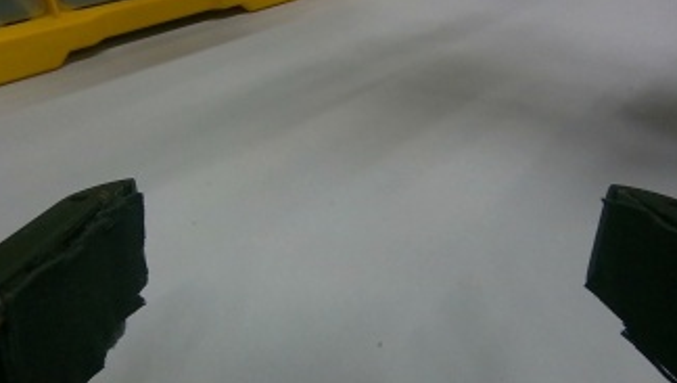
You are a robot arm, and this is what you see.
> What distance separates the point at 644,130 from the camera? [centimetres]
26.8 centimetres
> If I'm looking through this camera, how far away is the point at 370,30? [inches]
13.1 inches
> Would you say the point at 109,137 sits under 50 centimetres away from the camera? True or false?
True
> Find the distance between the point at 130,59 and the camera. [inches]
10.8 inches
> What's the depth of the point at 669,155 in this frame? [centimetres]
25.3 centimetres
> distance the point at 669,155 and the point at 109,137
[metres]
0.296 metres
